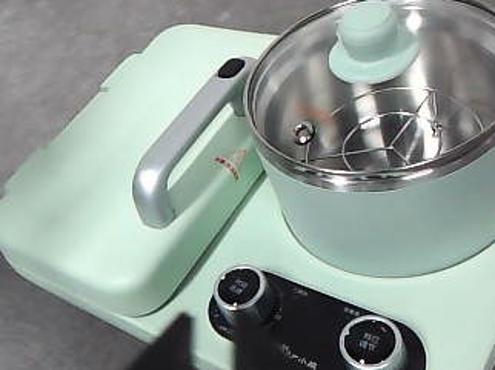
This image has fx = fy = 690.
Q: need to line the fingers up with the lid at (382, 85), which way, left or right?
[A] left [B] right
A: [B]
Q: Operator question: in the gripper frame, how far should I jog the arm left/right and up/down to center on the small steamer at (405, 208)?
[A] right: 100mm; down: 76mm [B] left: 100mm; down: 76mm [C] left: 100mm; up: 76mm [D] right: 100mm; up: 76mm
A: [A]
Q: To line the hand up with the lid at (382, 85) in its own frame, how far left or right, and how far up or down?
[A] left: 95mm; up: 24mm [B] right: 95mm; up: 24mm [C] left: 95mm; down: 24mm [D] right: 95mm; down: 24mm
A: [D]
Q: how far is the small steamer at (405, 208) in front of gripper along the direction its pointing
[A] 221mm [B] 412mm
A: [A]
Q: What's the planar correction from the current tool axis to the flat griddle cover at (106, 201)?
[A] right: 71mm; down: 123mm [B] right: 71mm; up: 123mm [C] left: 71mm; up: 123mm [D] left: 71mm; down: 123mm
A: [D]
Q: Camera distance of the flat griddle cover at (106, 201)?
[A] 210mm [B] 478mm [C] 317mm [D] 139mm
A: [B]
